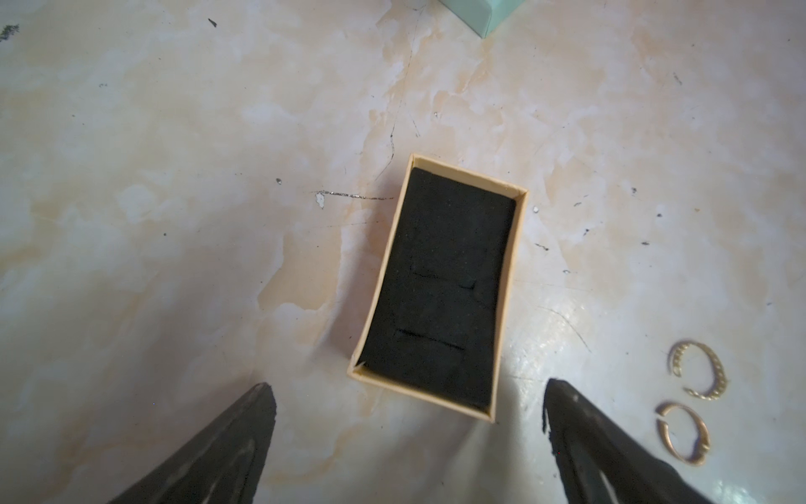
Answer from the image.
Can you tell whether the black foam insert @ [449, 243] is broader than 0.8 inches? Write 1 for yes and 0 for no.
1
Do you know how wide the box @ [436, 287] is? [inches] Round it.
2 inches
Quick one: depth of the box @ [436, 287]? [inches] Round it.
4 inches
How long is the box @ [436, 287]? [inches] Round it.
3 inches
